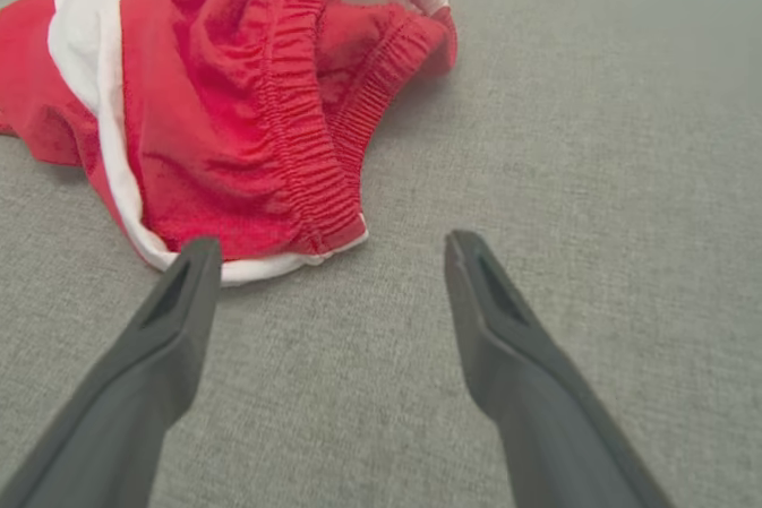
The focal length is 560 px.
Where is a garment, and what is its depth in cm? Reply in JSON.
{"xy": [203, 85], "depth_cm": 18.1}
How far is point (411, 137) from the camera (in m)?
0.229
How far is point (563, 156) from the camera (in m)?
0.210
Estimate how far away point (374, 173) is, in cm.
21.5
